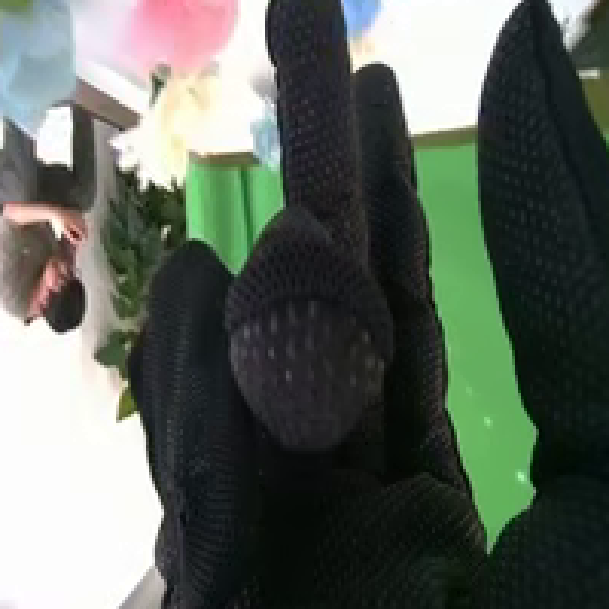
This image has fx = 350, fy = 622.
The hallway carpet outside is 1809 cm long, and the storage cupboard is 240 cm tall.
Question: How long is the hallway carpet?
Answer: The hallway carpet is 1809 cm long.

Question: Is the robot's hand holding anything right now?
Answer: No, it looks empty

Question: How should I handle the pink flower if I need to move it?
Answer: Gently, without crushing the petals

Question: Between the pink flower at (187, 10) and the cream flower at (172, 132), how far is it?
Answer: Somewhere around 0.09 m.

Question: need distance the surface at (586, 65) to the surface at (123, 394)
Answer: I get 3.23 m.

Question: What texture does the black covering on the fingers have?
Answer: A mesh-like knit with tiny holes

